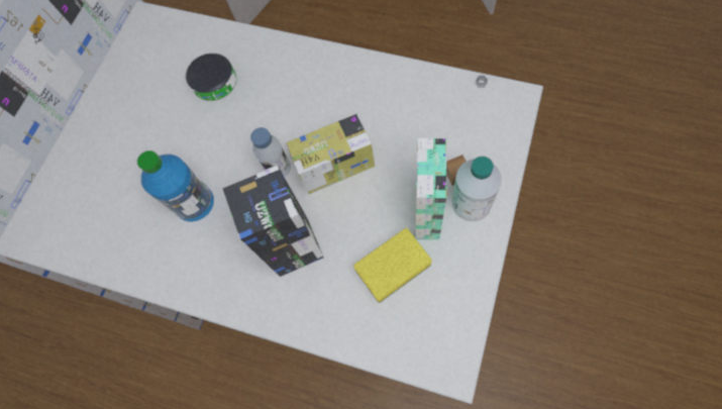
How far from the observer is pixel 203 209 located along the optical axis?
83.2 centimetres

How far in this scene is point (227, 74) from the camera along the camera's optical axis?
2.986 ft

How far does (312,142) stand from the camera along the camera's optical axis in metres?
0.790

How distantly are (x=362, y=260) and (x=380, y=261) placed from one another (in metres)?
0.028

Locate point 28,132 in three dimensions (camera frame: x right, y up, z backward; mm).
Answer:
(-558, 120, -875)

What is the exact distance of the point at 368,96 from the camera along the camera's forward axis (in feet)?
2.977

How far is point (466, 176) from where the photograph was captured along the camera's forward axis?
2.335 ft

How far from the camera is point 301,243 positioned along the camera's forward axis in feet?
2.334

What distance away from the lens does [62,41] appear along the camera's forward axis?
89.3 centimetres

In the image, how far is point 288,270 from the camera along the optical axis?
786mm

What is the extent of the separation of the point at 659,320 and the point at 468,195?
121.1 cm

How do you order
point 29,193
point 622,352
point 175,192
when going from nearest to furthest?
point 175,192 → point 29,193 → point 622,352

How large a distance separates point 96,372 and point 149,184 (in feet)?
4.035

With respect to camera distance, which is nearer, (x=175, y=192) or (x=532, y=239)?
(x=175, y=192)

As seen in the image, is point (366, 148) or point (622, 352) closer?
point (366, 148)

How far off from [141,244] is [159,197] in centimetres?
13.6

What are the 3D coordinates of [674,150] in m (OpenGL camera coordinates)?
(1.107, 0.189, -1.759)
